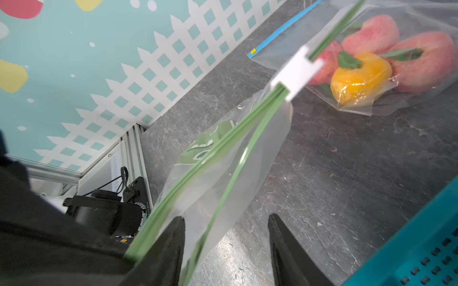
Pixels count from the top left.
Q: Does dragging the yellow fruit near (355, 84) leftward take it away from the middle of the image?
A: No
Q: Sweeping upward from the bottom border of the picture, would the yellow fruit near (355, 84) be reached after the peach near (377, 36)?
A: No
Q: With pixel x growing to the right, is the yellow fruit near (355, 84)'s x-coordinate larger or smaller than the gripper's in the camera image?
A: Larger
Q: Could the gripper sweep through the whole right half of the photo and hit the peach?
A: Yes
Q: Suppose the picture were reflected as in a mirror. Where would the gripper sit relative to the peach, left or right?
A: Right
